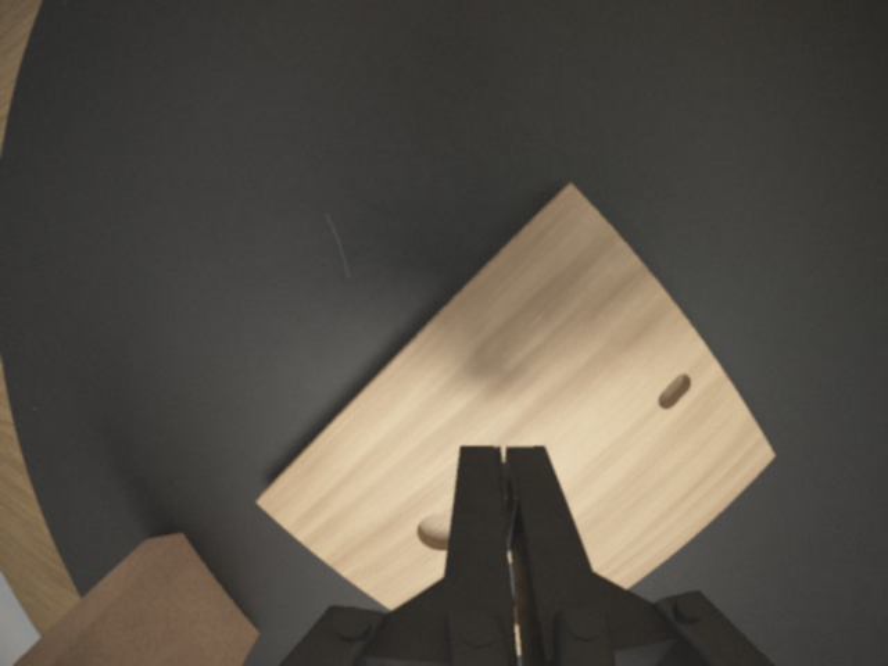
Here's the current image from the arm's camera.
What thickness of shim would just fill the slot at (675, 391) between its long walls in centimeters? 0.7 centimeters
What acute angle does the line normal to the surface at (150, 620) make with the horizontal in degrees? 0°
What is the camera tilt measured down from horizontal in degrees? 80°
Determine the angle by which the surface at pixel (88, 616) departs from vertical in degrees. 0°
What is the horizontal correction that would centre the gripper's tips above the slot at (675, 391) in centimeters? 5.6 centimeters
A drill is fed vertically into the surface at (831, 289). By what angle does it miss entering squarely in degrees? 0°
